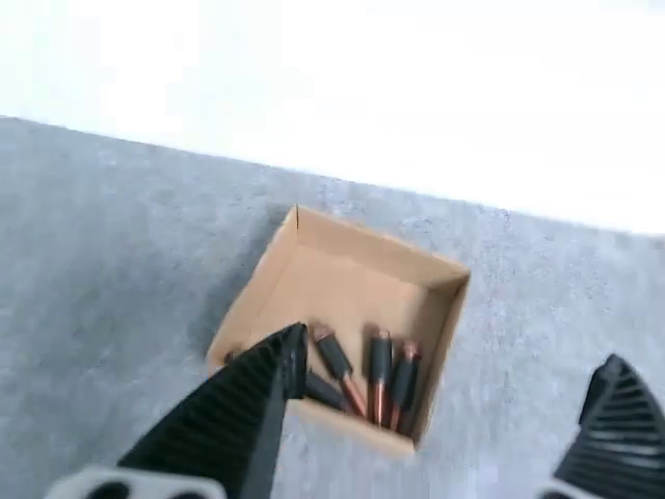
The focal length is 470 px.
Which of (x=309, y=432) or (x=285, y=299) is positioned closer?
(x=309, y=432)

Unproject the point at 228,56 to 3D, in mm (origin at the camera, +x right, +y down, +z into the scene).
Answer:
(-95, -155, 379)

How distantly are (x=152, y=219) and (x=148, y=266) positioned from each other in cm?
4.9

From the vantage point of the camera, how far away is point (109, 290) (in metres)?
0.392

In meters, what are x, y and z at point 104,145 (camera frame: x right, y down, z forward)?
(-0.242, -0.105, 0.473)

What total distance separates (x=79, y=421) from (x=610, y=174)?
1.533ft

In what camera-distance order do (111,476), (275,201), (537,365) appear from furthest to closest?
1. (275,201)
2. (537,365)
3. (111,476)

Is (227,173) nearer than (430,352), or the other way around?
(430,352)

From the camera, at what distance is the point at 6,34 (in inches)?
15.73

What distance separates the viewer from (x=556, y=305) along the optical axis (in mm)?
409

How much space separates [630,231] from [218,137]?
41.0 cm

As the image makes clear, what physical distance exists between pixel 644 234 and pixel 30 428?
21.45 inches

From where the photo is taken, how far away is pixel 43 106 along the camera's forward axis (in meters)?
0.471

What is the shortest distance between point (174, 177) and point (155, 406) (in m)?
0.218

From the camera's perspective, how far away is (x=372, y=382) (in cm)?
35.3

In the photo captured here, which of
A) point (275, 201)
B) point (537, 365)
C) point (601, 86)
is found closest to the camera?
point (601, 86)

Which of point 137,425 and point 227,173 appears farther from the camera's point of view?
point 227,173

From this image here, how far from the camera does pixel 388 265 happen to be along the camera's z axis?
40.5 cm

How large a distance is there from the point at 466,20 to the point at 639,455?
0.306 meters

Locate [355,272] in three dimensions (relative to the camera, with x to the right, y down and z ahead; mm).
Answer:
(9, 20, 412)

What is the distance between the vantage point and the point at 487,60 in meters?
0.340

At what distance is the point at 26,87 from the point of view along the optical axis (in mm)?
452

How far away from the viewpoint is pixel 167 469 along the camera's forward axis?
0.077 m
